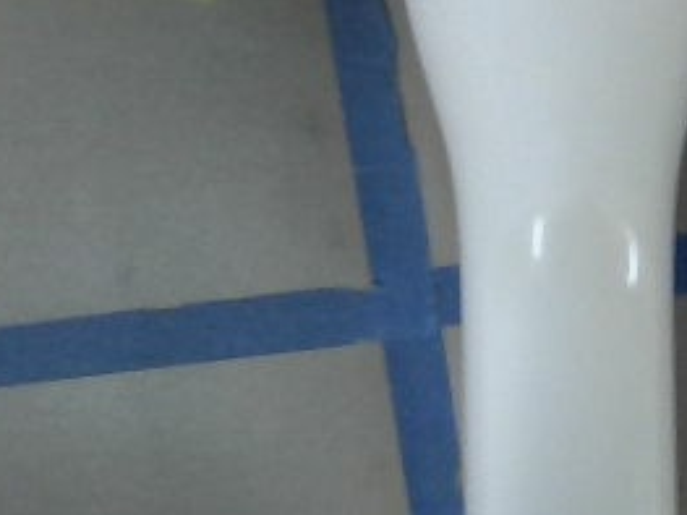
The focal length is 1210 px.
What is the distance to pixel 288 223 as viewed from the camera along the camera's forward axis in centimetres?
19.1

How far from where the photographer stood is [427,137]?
18.6 cm

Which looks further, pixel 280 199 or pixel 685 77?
pixel 280 199

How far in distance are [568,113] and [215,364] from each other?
3.68 inches

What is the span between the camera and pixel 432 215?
189 millimetres

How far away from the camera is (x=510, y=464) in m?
0.12

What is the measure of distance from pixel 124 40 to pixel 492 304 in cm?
8.6

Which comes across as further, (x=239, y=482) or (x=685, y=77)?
(x=239, y=482)

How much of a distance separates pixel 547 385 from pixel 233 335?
86mm

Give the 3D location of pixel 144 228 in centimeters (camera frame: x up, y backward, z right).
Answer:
(0.4, -19.4, -3.1)

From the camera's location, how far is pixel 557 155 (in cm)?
12.2

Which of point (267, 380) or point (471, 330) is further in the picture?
point (267, 380)

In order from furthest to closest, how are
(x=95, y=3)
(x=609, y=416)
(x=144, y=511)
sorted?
(x=144, y=511) → (x=95, y=3) → (x=609, y=416)

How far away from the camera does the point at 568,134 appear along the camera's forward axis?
122mm

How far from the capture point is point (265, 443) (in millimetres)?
202

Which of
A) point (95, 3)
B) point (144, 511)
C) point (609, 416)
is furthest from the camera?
point (144, 511)

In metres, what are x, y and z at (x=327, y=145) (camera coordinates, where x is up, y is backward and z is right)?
(0.017, -0.188, -0.002)

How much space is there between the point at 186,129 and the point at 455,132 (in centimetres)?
6.8

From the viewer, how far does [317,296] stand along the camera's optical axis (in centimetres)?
19.4

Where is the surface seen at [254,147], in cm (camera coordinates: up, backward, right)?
(1.6, -18.9, -1.3)

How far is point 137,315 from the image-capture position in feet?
0.65
